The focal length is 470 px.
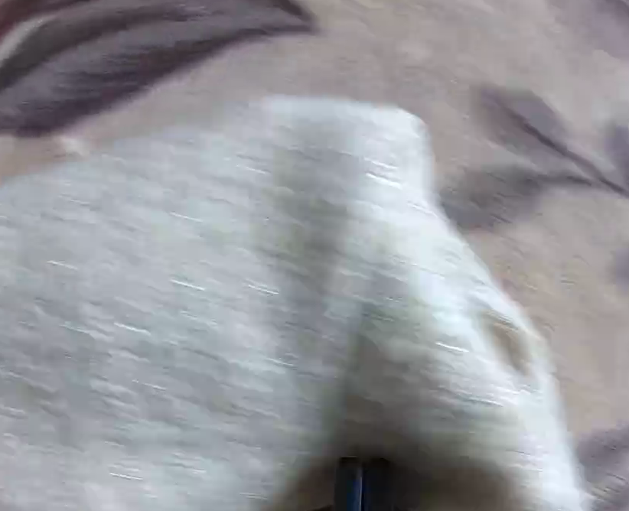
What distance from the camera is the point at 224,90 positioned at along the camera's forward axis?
0.460ft

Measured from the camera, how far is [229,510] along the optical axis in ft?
0.307

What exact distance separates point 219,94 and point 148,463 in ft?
0.350

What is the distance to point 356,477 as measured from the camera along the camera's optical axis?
0.289 ft

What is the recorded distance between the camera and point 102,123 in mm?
137

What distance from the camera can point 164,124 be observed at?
0.445 feet

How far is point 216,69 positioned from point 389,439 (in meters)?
0.122

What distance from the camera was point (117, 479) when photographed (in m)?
0.094

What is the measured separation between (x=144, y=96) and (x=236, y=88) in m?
0.030

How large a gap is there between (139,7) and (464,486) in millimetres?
188

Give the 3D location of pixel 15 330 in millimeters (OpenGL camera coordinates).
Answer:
(-70, -13, -93)

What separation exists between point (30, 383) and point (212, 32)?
0.122 meters

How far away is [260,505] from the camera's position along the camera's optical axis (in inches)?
3.70

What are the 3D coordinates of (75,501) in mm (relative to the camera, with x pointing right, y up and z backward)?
(-60, -55, -92)

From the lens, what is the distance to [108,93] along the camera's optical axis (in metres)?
0.140

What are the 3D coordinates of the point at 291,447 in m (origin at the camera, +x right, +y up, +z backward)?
(-0.005, -0.041, -0.095)

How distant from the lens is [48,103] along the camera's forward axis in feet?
0.463

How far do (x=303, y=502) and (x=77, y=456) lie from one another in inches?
2.19
